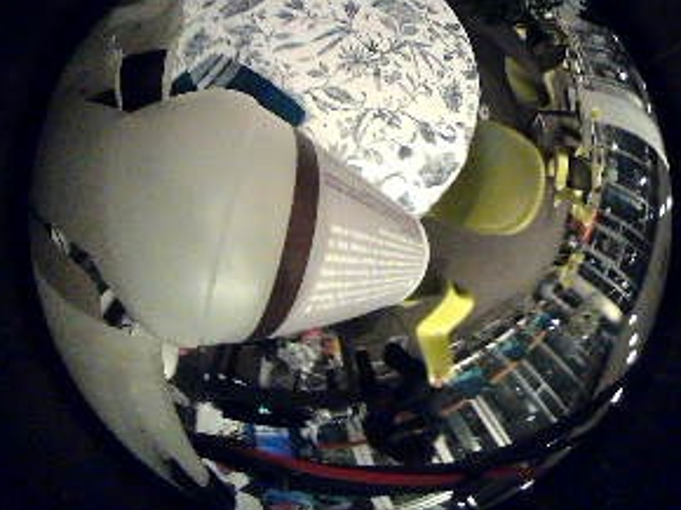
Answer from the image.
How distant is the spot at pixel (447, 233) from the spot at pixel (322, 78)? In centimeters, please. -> ~136.4 centimeters
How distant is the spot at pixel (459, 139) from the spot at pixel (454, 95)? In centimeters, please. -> ~11.0 centimeters
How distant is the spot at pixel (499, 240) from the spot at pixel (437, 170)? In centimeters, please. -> ~176.4 centimeters
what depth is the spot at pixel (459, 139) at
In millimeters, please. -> It's roughly 302 millimeters from the lens.
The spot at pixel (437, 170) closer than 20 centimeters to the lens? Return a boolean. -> false
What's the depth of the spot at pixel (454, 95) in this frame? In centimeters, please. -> Estimated at 24.2 centimeters.
